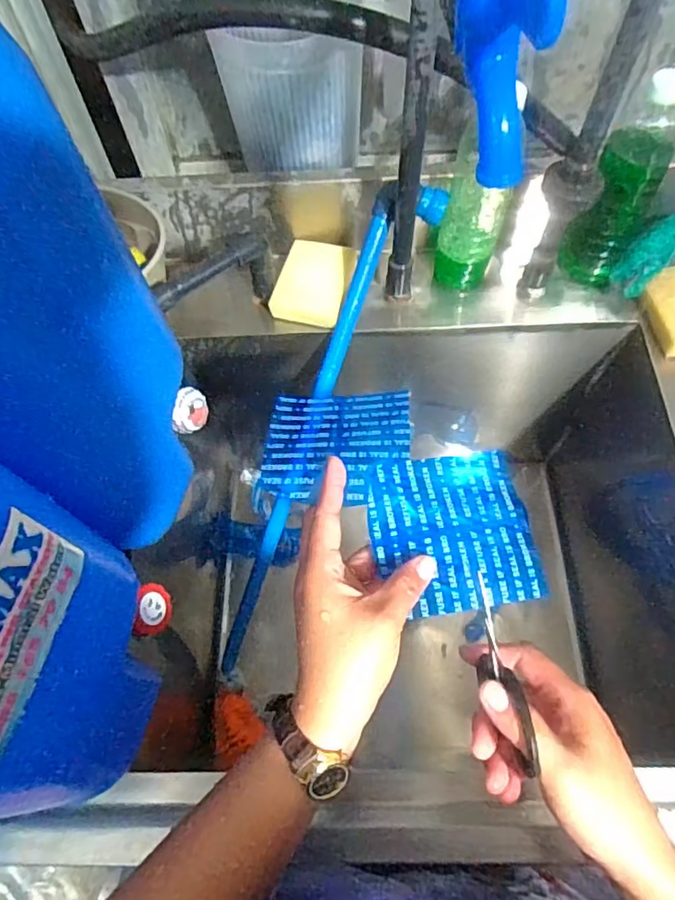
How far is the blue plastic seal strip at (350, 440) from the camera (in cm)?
39.2
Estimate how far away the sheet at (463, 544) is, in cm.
35.8
